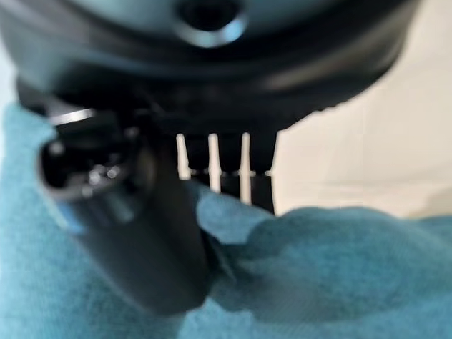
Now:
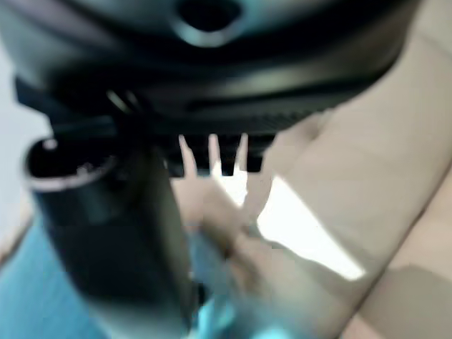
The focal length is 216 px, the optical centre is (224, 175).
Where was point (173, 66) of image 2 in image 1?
on the gripper
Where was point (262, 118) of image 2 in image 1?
on the gripper
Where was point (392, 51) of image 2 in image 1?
on the gripper
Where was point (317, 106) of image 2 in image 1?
on the gripper
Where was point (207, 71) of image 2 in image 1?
on the gripper
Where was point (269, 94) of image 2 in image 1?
on the gripper
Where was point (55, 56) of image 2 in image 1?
on the gripper
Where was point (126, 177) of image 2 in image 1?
on the gripper
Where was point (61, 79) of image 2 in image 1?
on the gripper
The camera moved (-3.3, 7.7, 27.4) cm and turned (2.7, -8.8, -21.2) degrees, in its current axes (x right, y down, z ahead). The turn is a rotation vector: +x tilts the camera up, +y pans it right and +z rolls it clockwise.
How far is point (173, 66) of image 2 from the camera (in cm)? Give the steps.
Match in image 1: it moves with the camera, so can't triangulate
Depth by eye ≈ 4.8 cm
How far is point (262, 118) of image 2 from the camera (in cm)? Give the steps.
Match in image 1: it moves with the camera, so can't triangulate
Depth by eye ≈ 6.3 cm
